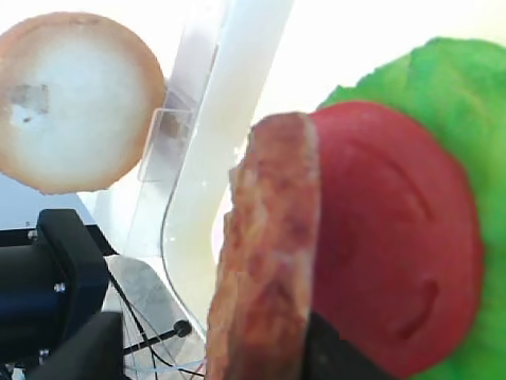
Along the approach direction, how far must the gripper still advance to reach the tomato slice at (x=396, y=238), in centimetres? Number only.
2.7
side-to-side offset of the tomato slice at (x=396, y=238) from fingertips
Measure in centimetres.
right by 5.2
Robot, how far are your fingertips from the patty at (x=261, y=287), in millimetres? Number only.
26
